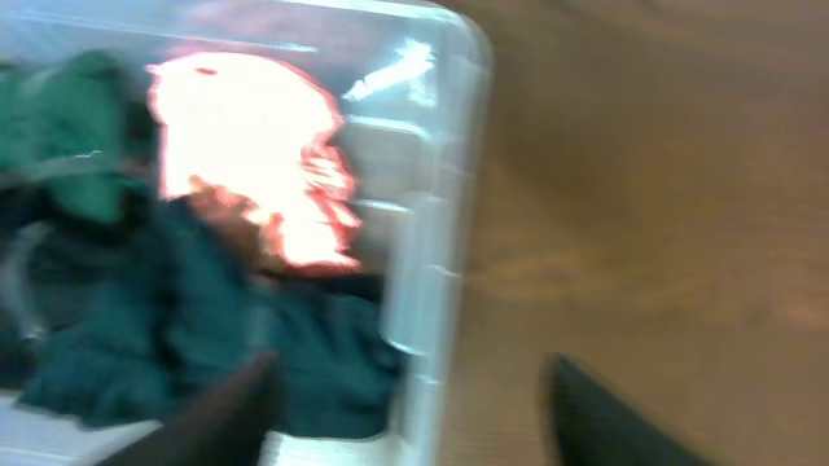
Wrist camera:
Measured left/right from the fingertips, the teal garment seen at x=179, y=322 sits 140mm left.
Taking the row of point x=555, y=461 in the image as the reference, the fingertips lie above it.
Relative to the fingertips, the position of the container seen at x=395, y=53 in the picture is higher.
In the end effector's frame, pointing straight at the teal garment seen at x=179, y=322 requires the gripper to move down.
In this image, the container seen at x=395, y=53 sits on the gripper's left.
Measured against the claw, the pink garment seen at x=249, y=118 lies left.
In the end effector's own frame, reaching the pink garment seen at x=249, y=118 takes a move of 107mm left, 24mm up and 209mm forward.
